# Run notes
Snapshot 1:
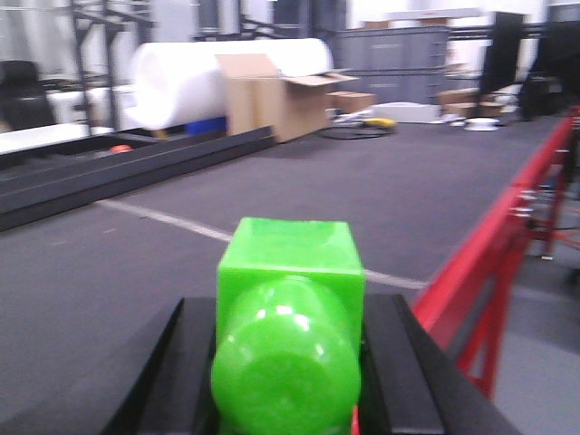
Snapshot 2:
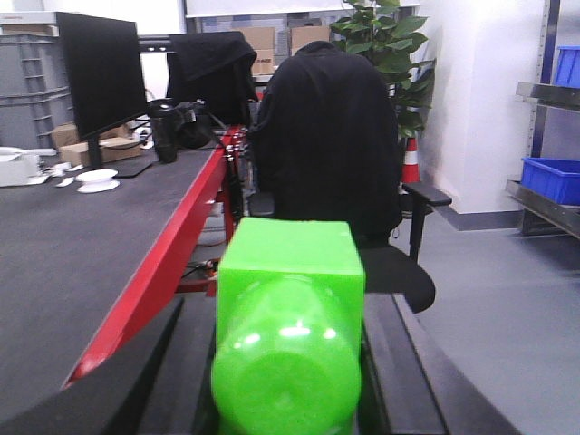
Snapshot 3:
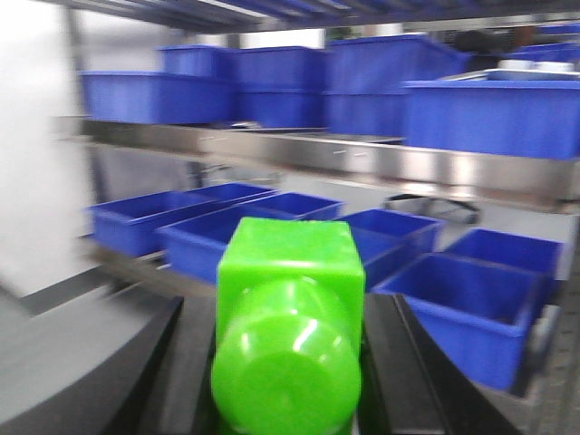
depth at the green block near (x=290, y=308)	9 cm
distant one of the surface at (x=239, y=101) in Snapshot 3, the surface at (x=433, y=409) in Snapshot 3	the surface at (x=239, y=101) in Snapshot 3
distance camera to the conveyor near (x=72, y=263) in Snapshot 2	84 cm
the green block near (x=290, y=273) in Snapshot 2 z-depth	9 cm
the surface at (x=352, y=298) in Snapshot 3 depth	9 cm
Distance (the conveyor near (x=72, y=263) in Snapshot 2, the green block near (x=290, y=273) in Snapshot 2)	84 cm
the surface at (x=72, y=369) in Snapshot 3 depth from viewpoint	175 cm
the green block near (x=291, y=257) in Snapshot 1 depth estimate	10 cm
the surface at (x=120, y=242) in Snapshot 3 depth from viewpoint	185 cm
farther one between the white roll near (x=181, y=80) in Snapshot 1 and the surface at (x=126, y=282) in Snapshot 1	the white roll near (x=181, y=80) in Snapshot 1
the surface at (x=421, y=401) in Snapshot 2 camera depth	8 cm
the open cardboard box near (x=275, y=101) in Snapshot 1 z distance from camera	165 cm
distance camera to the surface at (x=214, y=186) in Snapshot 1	125 cm
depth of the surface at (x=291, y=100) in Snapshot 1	170 cm
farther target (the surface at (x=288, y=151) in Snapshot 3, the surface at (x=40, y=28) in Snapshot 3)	the surface at (x=40, y=28) in Snapshot 3
